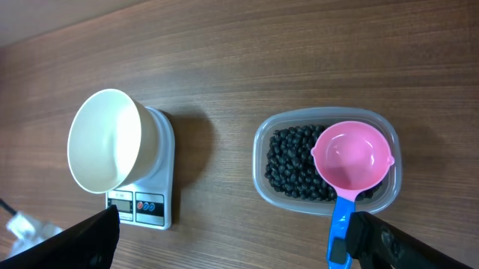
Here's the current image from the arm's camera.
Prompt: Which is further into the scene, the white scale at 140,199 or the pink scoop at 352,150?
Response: Looks like the white scale.

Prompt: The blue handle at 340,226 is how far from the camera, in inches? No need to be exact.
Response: About 10 in.

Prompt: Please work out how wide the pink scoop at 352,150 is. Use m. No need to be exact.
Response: Maybe 0.07 m.

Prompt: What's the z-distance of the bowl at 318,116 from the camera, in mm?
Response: Estimated at 286 mm.

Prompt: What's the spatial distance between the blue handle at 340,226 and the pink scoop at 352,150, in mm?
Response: That's roughly 82 mm.

